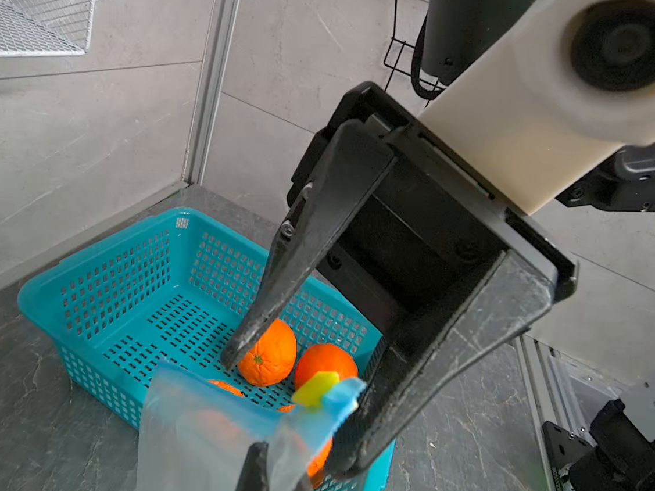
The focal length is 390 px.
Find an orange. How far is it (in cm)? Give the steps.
Position in the image: (268, 362)
Edges: (251, 383), (293, 333)
Apparent size = √((293 - 251)² + (383 - 333)²) = 65 px
True size ≈ 7.1 cm
Depth = focal length × true size / apparent size = 390 × 7.1 / 65 = 42.6 cm
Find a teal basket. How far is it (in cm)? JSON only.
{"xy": [151, 297], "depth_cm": 52.9}
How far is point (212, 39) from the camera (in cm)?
74.4
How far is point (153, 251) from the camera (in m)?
0.510
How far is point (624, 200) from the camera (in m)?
0.235
